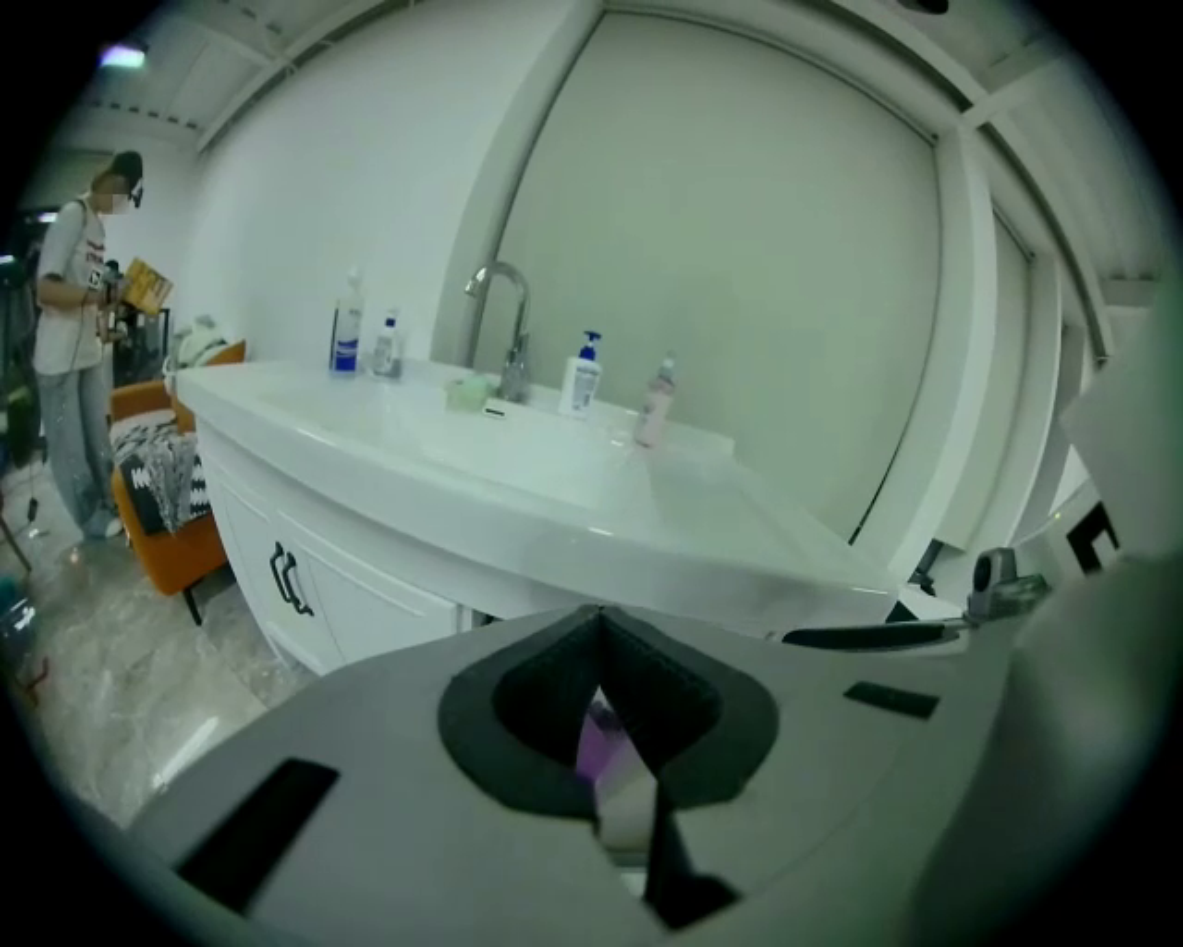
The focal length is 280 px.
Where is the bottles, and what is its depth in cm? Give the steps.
Location: (586, 372)
Edges: (576, 410), (589, 332)
Apparent size = sqrt((589 - 576)^2 + (410 - 332)^2) = 79 px
Actual size: about 15.4 cm
Depth = focal length * actual size / apparent size = 280 * 15.4 / 79 = 54.6 cm
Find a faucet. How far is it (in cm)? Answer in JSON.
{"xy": [514, 370], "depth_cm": 52.4}
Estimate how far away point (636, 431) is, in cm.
55.8
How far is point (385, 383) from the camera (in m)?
0.52
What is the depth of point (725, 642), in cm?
6.8
